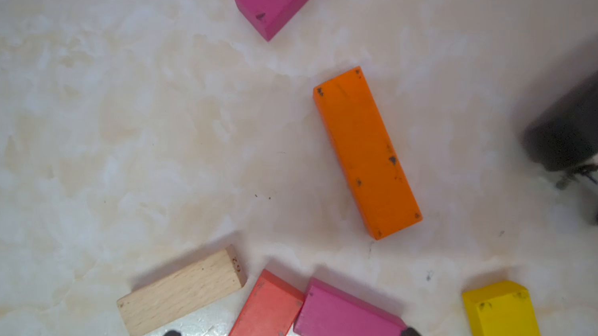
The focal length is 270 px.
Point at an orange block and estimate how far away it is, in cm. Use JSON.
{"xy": [369, 161], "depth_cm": 15.2}
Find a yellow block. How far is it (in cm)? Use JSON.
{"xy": [499, 307], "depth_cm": 14.7}
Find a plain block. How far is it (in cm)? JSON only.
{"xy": [340, 322], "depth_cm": 15.4}
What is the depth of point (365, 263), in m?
0.167
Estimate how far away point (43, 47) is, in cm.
17.8
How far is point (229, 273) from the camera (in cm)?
15.9
